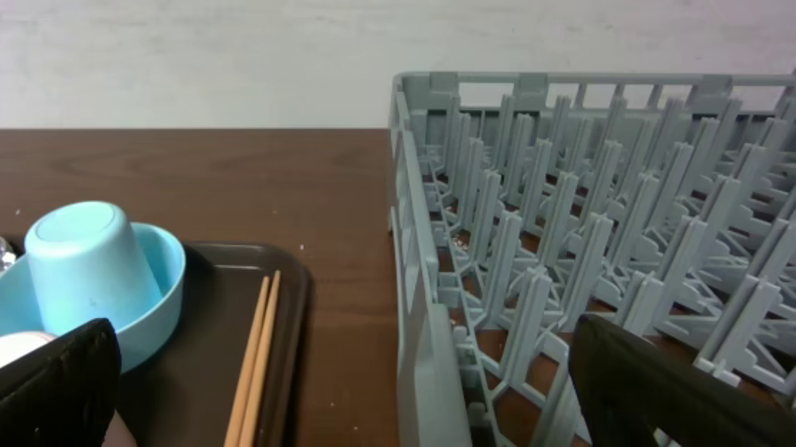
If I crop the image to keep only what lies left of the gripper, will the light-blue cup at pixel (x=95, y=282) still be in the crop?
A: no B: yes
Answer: B
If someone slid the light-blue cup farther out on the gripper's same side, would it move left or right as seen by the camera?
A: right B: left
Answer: B
